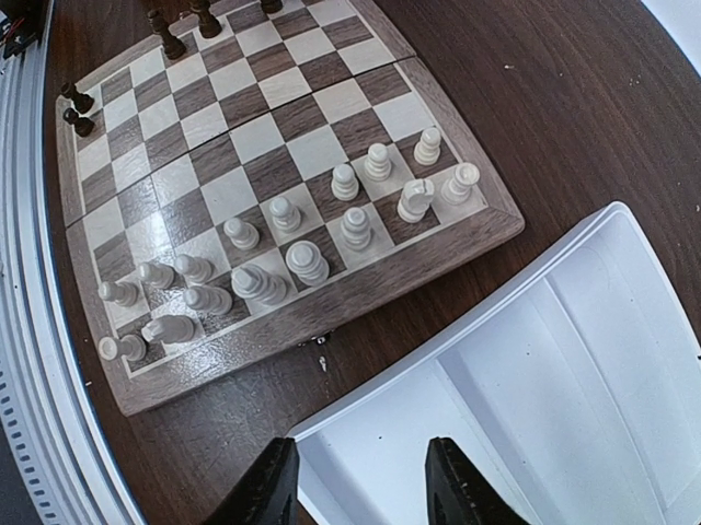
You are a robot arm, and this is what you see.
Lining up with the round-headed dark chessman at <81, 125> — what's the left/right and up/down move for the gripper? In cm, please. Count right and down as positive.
-21.6, -9.4
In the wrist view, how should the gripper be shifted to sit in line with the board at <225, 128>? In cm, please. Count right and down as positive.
-9.0, -7.6
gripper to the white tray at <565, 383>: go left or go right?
right
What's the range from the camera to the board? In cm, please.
22.7
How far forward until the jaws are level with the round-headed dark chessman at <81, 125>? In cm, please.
18.1
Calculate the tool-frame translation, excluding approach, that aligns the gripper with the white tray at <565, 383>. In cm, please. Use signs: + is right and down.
14.0, 7.6
